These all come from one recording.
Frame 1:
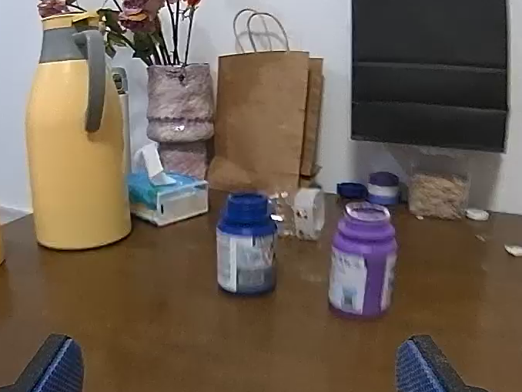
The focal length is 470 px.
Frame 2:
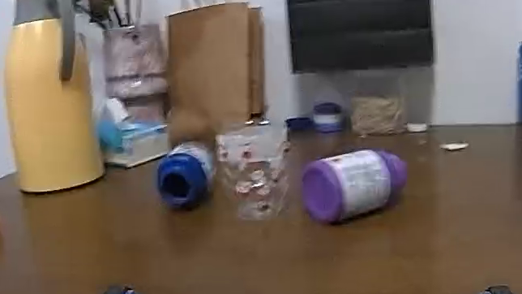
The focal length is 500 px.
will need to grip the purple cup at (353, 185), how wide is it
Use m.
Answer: Around 0.065 m, I'd say.
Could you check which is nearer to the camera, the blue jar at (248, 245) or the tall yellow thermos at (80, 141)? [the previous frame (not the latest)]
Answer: It's the blue jar.
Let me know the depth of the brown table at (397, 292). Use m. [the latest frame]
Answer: Roughly 0.351 m.
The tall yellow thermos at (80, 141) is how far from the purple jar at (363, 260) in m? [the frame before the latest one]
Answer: About 0.367 m apart.
